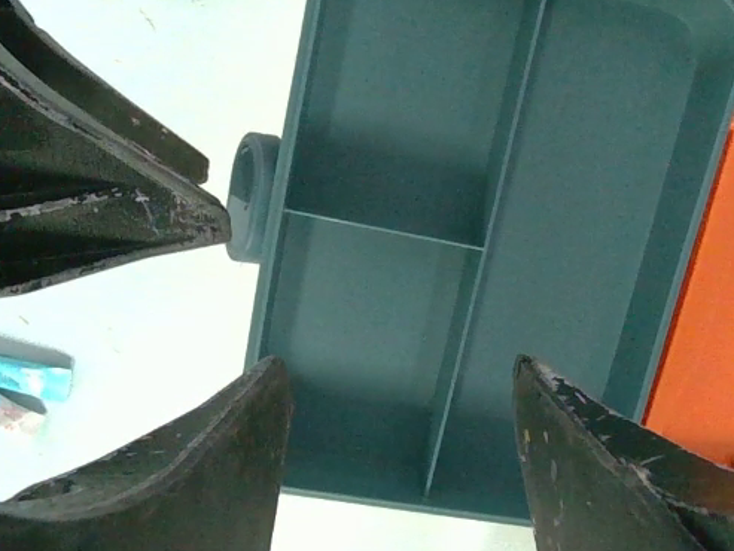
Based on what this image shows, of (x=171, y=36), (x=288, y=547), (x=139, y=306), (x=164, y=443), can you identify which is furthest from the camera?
(x=288, y=547)

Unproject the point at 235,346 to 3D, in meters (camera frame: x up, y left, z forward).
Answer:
(-0.042, 0.077, 0.383)

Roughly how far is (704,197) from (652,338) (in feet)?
0.188

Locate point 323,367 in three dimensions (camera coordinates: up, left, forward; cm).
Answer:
(-3.8, 1.8, 26.6)

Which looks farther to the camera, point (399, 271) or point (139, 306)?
point (139, 306)

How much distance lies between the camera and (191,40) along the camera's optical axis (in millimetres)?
352

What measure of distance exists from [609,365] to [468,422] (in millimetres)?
67

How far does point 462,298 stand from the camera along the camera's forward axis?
10.08 inches

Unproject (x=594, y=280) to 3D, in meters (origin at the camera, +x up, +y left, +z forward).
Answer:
(-0.002, -0.096, 0.264)

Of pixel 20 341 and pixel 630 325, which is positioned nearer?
pixel 630 325

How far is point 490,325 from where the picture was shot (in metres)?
0.261

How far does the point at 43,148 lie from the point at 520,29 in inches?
6.71

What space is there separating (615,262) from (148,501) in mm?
235

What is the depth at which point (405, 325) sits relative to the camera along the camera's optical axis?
0.265 metres

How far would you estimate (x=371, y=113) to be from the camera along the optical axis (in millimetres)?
246

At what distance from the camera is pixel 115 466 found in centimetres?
8.4

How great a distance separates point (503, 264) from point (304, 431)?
4.17 inches

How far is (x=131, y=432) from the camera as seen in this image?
394 millimetres

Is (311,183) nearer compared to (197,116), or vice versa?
(311,183)

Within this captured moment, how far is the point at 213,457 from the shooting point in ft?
0.294

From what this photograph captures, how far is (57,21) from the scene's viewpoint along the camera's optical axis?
351mm

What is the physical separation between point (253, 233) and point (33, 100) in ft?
0.264

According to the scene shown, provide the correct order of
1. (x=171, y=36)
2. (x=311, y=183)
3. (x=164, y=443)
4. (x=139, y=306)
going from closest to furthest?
(x=164, y=443) < (x=311, y=183) < (x=171, y=36) < (x=139, y=306)
